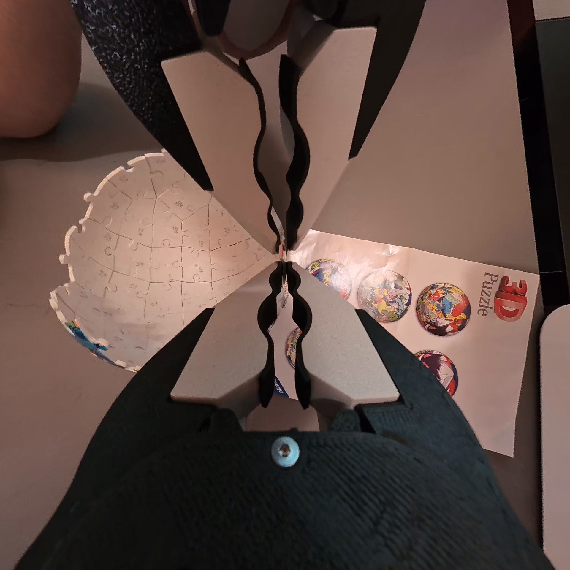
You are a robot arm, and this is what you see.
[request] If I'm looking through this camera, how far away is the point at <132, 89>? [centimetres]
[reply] Approx. 6.8 cm.
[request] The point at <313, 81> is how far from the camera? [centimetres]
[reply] Approx. 7.8 cm.
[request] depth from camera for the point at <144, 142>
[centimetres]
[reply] Approx. 23.4 cm.
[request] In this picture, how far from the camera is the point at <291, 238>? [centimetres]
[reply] Approx. 13.7 cm.
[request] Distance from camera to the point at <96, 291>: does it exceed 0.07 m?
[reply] Yes.
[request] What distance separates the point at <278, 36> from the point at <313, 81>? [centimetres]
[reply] Approx. 3.6 cm.
